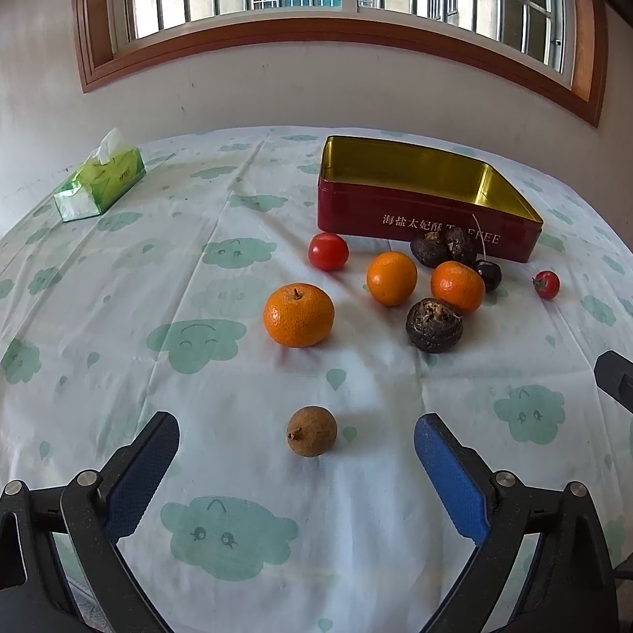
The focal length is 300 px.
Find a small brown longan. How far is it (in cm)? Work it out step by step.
Location: (312, 429)
Edges: (286, 431), (337, 431)
Span in the image = 337 - 286 = 51 px
Physical span ~ 2.4 cm
Distance = focal length * physical span / span in the image = 300 * 2.4 / 51 = 14.1 cm
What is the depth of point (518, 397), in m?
0.16
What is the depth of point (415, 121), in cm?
57.6
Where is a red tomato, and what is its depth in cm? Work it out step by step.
Location: (328, 251)
Edges: (309, 245), (347, 258)
Span in the image = sqrt((347 - 309)**2 + (258 - 245)**2) = 40 px
Physical span ~ 3.0 cm
Distance = focal length * physical span / span in the image = 300 * 3.0 / 40 = 22.5 cm
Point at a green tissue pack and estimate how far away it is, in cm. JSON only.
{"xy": [114, 168], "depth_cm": 33.4}
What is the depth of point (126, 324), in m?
0.20
